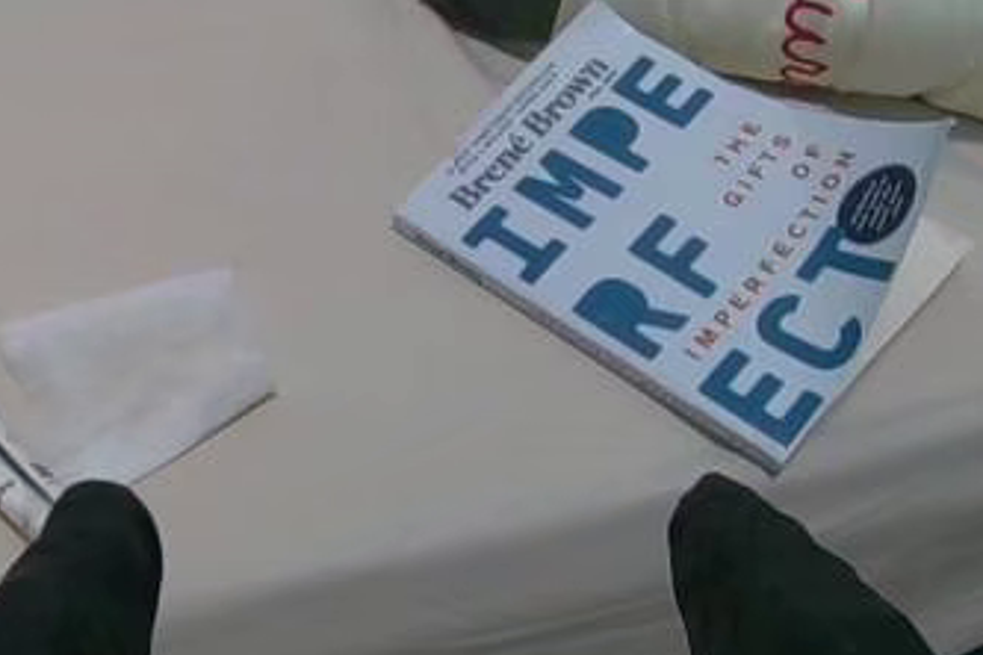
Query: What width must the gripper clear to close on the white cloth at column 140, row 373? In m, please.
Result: 0.092 m.
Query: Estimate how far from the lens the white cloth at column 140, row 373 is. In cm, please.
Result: 47.4 cm.
